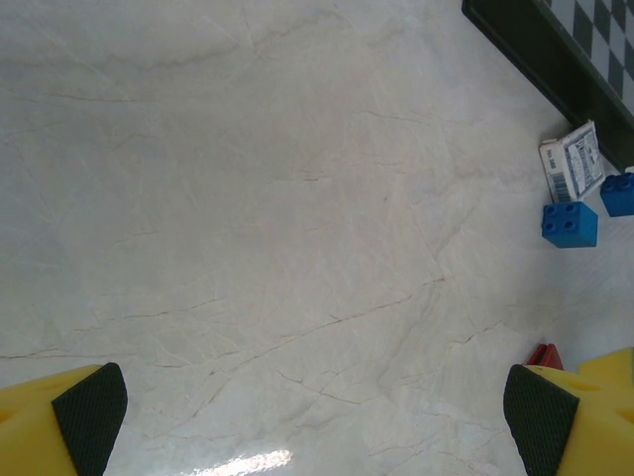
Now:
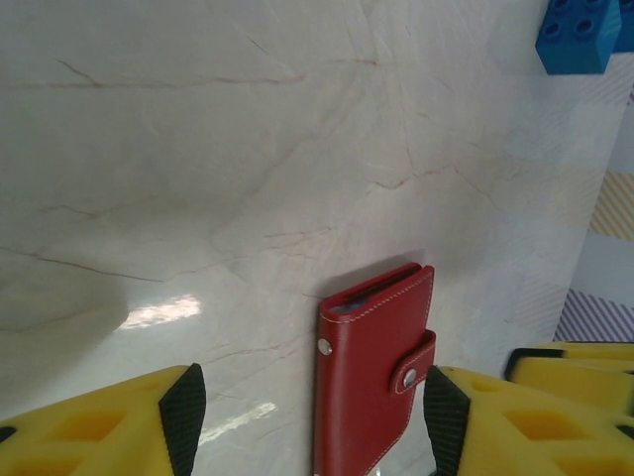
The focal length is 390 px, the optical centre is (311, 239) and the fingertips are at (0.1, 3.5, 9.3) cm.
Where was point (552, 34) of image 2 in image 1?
[550, 229]
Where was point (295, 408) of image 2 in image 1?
out of view
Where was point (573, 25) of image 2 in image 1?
[561, 224]
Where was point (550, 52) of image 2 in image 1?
[554, 238]
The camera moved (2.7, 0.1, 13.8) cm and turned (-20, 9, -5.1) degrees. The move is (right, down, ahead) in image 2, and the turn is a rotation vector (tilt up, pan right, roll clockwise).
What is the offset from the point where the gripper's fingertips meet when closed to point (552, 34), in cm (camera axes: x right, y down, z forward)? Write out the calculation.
Match in image 1: (550, 229)
Lens distortion: small
Corrected for the turn = (550, 229) rotated by (20, -9, 5.1) degrees = (490, 111)
Parallax in y = 111 - 34 = 77 px
Pixels from centre = 111 - 239 = -128 px
Depth = (focal length · move down - pixels from centre · move ahead) / parallax = (390 · 0.1 - (-128) · 13.8) / 77 = (39 - (-1766.4)) / 77 = 1805.4 / 77 = 23.4 cm
Right of the camera ≈ 14.6 cm
Down from the camera ≈ -12.4 cm
From the fingertips = (right, down, depth) - fingertips = (14.6, -12.4, 23.4) - (0.1, 3.5, 9.3) = (14.5, -15.9, 14.1) cm
If I closed now, would that point be between the fingertips? no
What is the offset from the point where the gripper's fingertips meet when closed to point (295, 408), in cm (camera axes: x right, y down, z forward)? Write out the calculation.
Match in image 1: out of view, so can't triangulate
Depth by eye ≈ 16.6 cm
Right of the camera = (x - centre x) · depth / focal length = (295 - 311) · 16.6 / 390 = -0.7 cm
Down from the camera = (y - centre y) · depth / focal length = (408 - 239) · 16.6 / 390 = 7.2 cm
From the fingertips = (right, down, depth) - fingertips = (-0.7, 7.2, 16.6) - (0.1, 3.5, 9.3) = (-0.8, 3.7, 7.3) cm
If I closed now, would that point be between the fingertips? no
